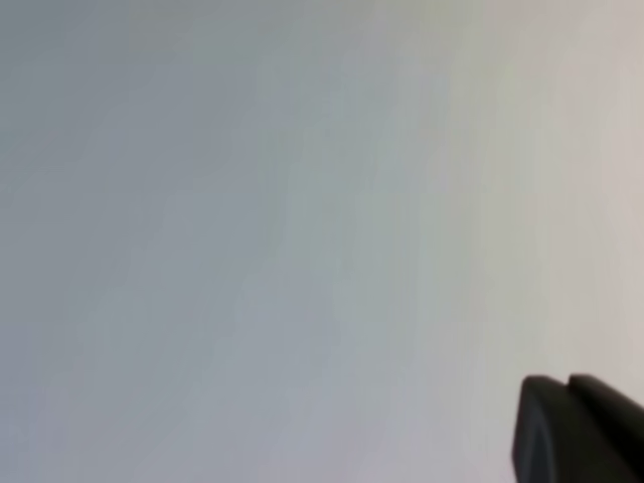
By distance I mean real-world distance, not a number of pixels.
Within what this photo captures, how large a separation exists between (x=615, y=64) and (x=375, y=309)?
11.41 inches

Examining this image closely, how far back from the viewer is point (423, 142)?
1.680ft

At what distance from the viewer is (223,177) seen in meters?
0.500

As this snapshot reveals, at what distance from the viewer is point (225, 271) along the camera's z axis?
0.502 m

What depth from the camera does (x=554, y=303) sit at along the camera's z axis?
0.523 meters

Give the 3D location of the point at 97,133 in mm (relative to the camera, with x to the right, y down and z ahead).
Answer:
(-171, -101, 492)

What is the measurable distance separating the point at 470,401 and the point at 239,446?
0.196m

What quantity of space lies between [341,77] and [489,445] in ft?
1.089

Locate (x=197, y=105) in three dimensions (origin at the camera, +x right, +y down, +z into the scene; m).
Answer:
(-0.092, -0.125, 0.498)

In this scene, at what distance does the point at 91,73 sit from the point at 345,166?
0.710 feet

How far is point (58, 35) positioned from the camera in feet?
1.605

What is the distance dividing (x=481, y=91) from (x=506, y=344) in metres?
0.214

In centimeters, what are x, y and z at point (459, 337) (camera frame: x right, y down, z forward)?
(12.5, 6.6, 51.8)

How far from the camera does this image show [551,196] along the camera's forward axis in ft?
1.710

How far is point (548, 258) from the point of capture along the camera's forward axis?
52.2 cm

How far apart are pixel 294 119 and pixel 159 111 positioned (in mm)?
109

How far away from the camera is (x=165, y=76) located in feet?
1.626

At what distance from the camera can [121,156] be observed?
1.619ft
